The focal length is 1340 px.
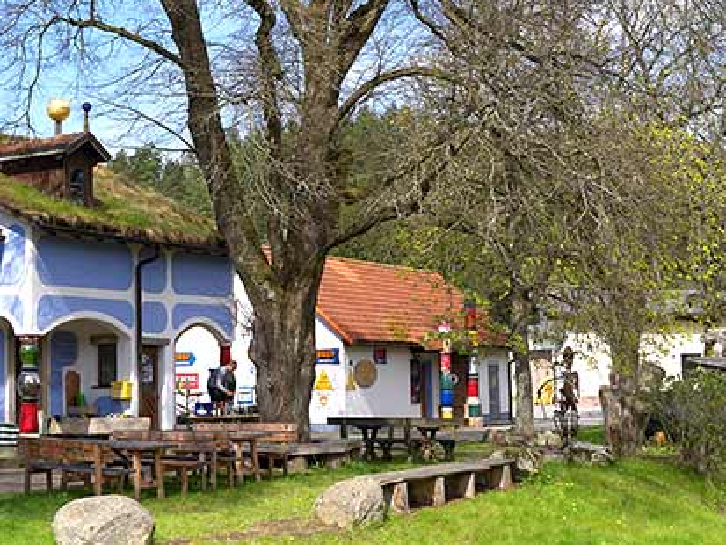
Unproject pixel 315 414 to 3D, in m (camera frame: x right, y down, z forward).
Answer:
(-1.25, 3.66, 35.02)

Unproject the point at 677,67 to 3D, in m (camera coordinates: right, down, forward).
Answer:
(5.11, -3.35, 22.22)

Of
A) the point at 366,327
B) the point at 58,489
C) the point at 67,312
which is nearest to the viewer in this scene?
the point at 58,489

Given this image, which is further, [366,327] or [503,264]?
[366,327]

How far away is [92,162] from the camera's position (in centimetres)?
2557

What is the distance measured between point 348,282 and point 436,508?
21342 mm

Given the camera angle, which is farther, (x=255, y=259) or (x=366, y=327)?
(x=366, y=327)

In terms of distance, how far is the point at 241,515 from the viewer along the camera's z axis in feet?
48.2

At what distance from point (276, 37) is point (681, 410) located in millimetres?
9406

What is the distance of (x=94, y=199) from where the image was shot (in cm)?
2564

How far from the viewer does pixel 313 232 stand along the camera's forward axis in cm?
1876

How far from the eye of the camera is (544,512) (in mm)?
16822

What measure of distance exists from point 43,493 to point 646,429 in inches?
494

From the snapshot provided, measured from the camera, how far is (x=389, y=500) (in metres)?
15.7

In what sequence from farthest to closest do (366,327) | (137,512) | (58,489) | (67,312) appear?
1. (366,327)
2. (67,312)
3. (58,489)
4. (137,512)

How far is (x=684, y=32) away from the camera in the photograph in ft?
60.4

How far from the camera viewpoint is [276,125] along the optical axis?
17443 mm

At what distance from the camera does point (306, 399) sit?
19629mm

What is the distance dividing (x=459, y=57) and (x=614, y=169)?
2.40m

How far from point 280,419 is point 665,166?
26.3 feet

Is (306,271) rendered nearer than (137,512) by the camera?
No

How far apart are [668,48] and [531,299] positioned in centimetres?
517

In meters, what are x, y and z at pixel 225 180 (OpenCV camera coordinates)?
(-1.90, -1.28, 18.49)
